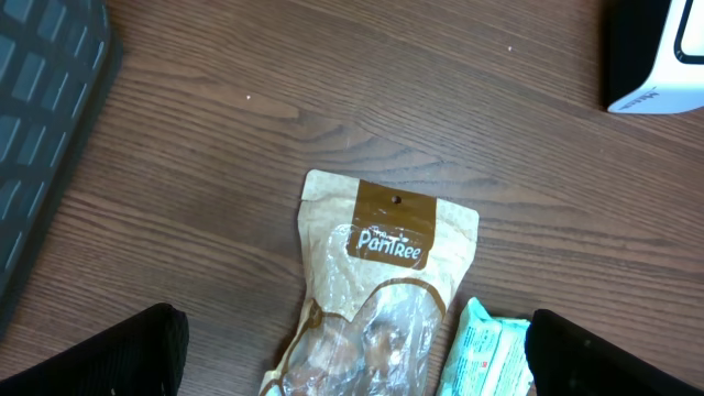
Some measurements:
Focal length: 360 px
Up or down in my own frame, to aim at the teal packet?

down

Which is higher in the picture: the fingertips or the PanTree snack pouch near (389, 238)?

the PanTree snack pouch near (389, 238)

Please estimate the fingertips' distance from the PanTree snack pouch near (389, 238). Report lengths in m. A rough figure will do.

0.19 m

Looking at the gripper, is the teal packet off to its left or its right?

right

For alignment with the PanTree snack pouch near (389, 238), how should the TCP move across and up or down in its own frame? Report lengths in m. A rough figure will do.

0.03 m right, 0.08 m down

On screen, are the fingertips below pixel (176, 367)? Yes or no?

no

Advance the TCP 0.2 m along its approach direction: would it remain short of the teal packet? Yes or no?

no

